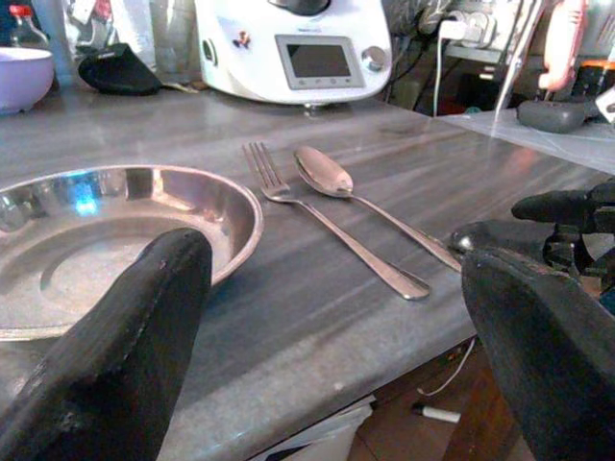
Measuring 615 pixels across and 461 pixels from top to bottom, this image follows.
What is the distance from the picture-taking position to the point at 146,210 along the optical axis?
24.6cm

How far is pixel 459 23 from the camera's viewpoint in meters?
0.675

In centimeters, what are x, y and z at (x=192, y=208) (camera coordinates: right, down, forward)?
(-7.7, -1.3, 24.8)

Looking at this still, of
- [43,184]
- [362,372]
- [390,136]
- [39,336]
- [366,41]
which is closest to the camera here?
[39,336]

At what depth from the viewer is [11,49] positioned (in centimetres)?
49.3

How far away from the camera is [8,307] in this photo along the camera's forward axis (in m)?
0.173

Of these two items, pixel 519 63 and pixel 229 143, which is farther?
pixel 519 63

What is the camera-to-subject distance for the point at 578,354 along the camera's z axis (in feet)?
0.200

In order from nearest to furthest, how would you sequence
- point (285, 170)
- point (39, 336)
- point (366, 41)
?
point (39, 336) → point (285, 170) → point (366, 41)

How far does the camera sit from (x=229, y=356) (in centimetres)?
16.9

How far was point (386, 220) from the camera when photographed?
28.8 cm

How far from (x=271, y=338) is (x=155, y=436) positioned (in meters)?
0.111

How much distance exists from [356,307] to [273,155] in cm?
23.0

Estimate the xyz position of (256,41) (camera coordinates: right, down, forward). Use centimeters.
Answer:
(-7.5, -24.9, 51.1)

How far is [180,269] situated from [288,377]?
100mm

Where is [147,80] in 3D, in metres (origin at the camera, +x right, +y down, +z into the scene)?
(-0.247, -0.224, 0.578)

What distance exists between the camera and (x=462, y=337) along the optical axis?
0.656 feet

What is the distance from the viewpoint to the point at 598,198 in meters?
0.237

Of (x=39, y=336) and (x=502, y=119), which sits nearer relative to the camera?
(x=39, y=336)

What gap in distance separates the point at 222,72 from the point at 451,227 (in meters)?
0.395

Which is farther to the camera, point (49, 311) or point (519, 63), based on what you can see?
point (519, 63)

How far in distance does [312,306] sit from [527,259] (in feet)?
0.426

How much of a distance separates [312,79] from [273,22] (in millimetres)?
94
